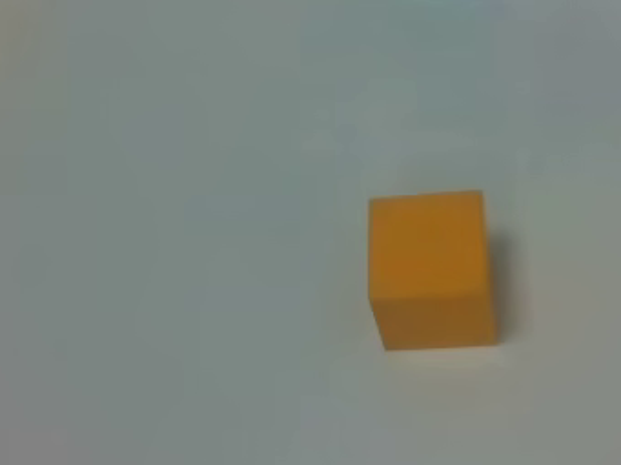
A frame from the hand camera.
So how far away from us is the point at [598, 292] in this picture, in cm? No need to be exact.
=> 39 cm
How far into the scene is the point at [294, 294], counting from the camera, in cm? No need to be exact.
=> 41 cm
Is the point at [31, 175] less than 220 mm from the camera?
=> no
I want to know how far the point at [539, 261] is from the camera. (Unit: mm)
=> 396 mm
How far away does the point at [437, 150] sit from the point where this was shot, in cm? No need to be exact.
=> 43 cm
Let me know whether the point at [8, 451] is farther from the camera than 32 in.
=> no
